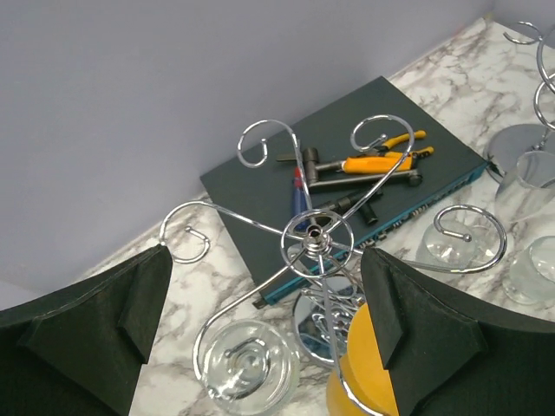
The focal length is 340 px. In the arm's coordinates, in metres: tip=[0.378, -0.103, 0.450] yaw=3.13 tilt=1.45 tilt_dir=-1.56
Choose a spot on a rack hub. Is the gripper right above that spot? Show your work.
Rack hub: pixel (317, 234)
Spot straight below the gripper: (332, 377)
Offset right in the image ≈ 0.017 m (measured in the arm's xy plane; from this camera angle, the point appears left of the landing spot)
Offset up in the image ≈ 0.057 m
Image right, in the arm's axes = (cos(yaw), sin(yaw)) = (cos(3.13), sin(3.13)) = (-1.000, 0.012)
Image up, in the arm's axes = (-sin(yaw), cos(yaw)) = (-0.012, -1.000)
Move = offset right × image right + offset up × image up = 0.017 × (-1.000, 0.012) + 0.057 × (-0.012, -1.000) = (-0.018, -0.057) m
Goal = tip + move = (0.378, -0.103) + (-0.018, -0.057) = (0.360, -0.160) m
Length of the move = √((-0.018)² + (-0.057)²) = 0.060 m
Lined up (within 0.02 m)? 0.060 ≥ 0.02, so no
